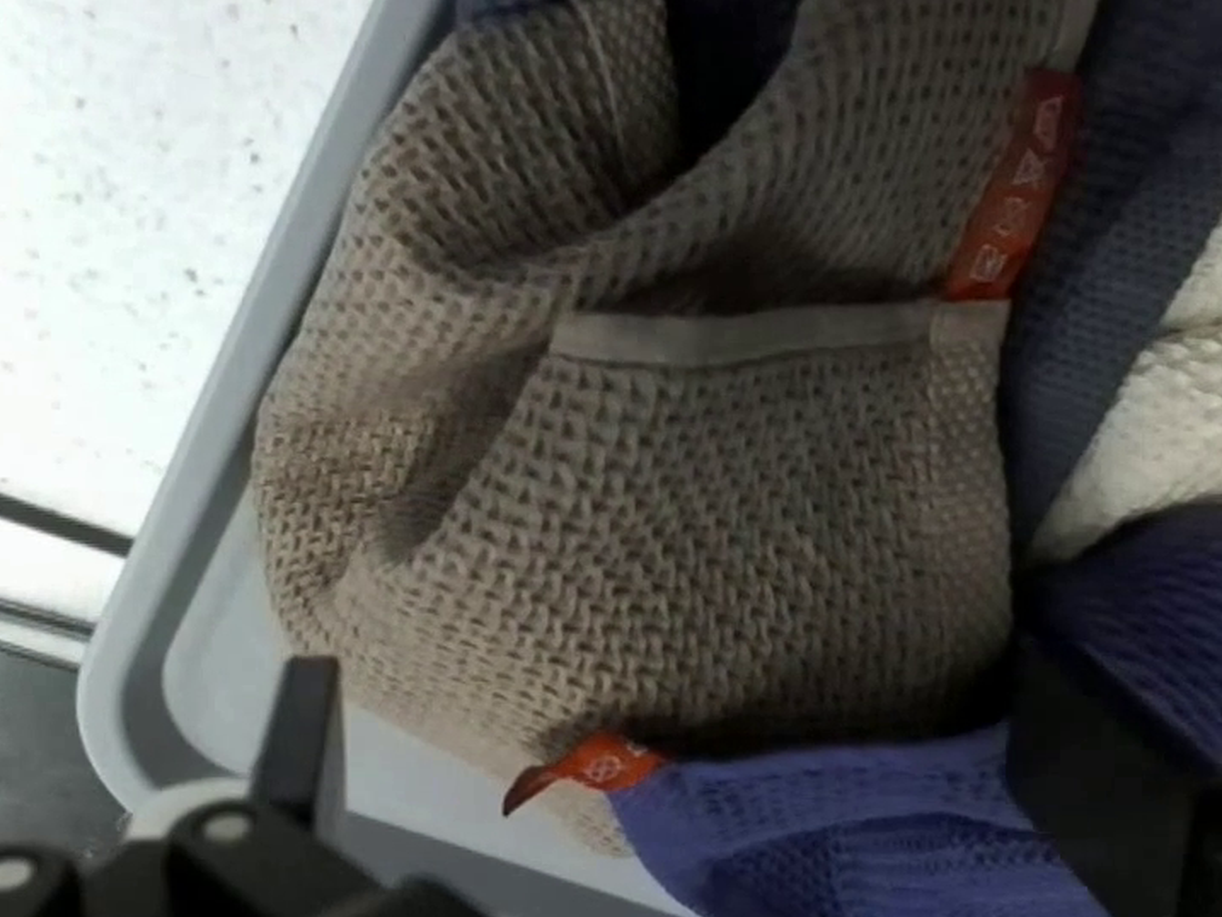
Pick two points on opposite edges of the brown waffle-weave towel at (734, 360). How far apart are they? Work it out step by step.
True size ≈ 13.6 cm
Endpoints: (312, 301), (992, 397)
Size in the image = √((992 - 312)² + (397 - 301)²) = 687 px
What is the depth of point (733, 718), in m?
0.240
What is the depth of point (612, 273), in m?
0.214
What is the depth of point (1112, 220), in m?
0.255
